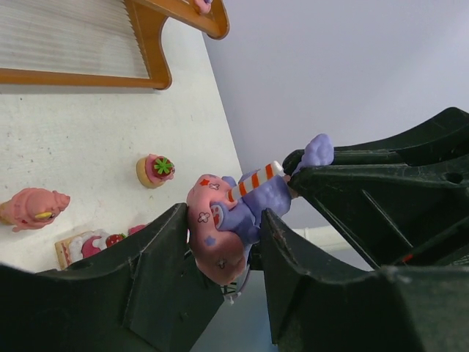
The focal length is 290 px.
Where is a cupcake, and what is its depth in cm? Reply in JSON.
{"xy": [154, 169], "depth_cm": 43.7}
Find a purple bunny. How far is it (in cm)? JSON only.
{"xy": [227, 220], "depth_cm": 13.3}
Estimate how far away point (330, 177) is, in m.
0.14
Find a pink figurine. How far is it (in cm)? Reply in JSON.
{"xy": [29, 207], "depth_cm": 24.4}
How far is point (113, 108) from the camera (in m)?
0.43
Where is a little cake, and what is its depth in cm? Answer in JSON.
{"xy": [88, 246], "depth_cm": 30.7}
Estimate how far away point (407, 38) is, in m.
0.69
